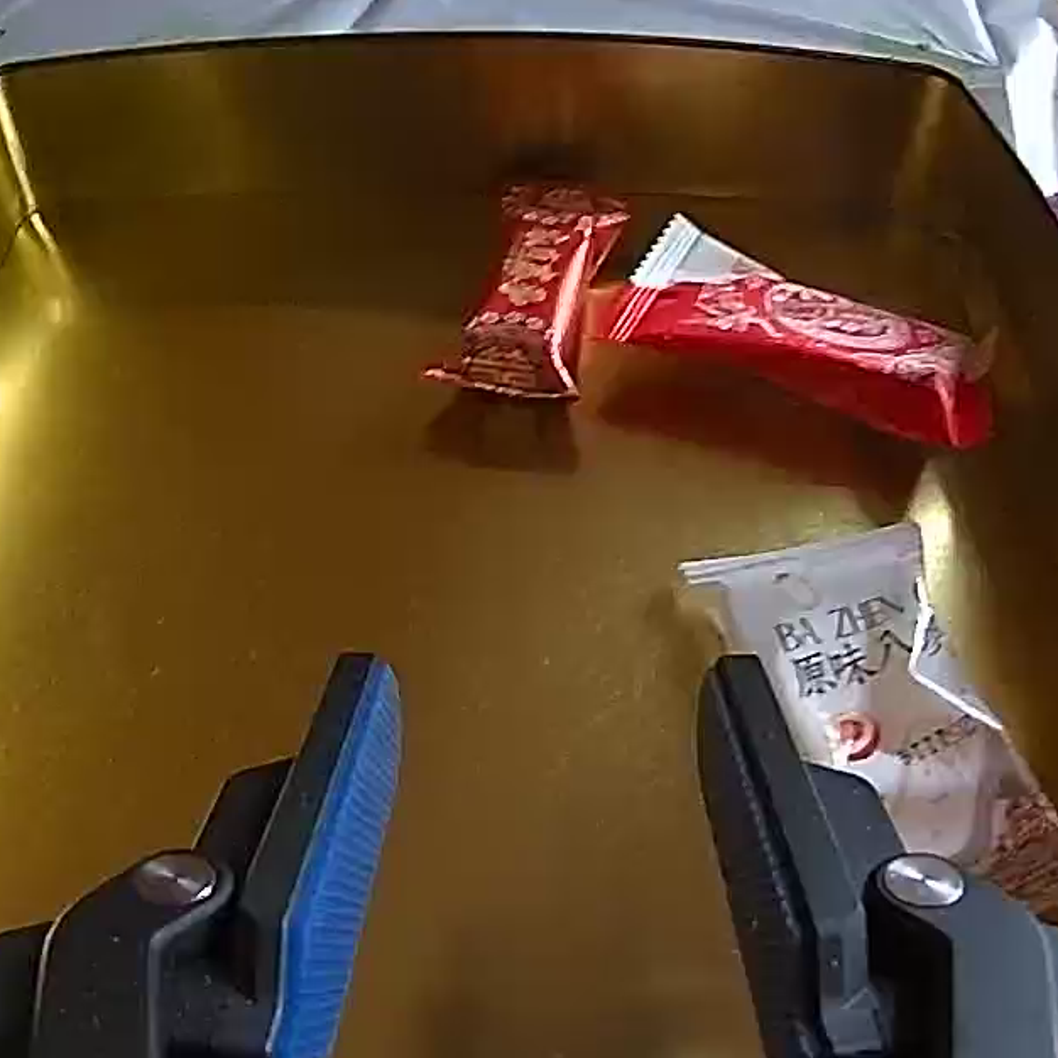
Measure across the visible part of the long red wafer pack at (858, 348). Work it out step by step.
Real size ≈ 8.8 cm
Endpoints: (633, 274), (988, 391)
Size in the image = sqrt((988 - 633)^2 + (391 - 274)^2) = 374 px
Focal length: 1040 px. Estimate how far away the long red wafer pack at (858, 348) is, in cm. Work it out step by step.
Distance = focal length * real size / size in the image = 1040 * 8.8 / 374 = 24.5 cm
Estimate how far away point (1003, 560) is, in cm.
21.8
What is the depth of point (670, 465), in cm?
23.1
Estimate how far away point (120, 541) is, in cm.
21.0
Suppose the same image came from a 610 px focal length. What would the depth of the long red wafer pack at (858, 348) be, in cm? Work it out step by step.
Distance = focal length * real size / size in the image = 610 * 8.8 / 374 = 14.4 cm
